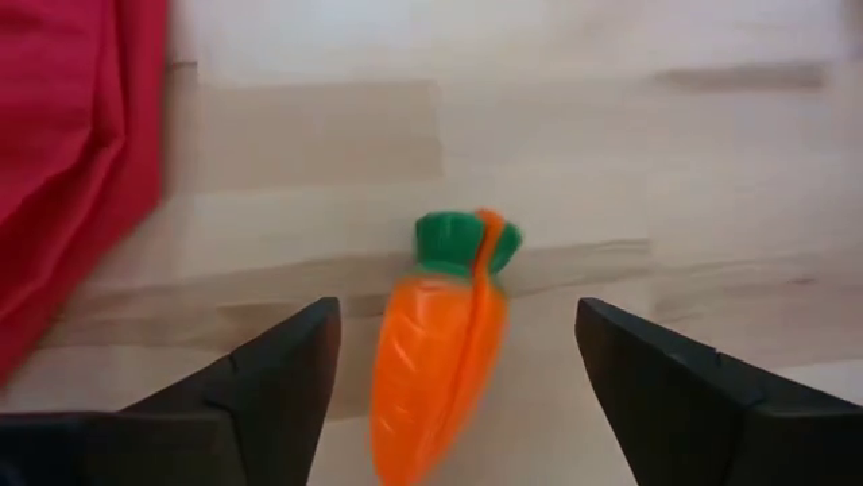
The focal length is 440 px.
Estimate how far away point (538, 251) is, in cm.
17.2
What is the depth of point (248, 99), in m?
0.176
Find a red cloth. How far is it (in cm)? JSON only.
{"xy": [68, 161], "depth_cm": 14.5}
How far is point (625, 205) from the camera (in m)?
0.178
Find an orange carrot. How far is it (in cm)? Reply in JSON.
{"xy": [438, 358], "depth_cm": 12.2}
